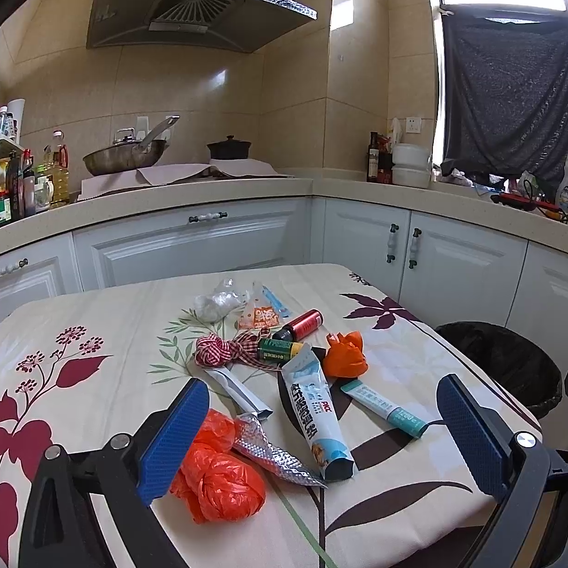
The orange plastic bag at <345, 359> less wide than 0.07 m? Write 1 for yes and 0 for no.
1
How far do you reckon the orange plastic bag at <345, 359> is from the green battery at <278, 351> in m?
0.071 m
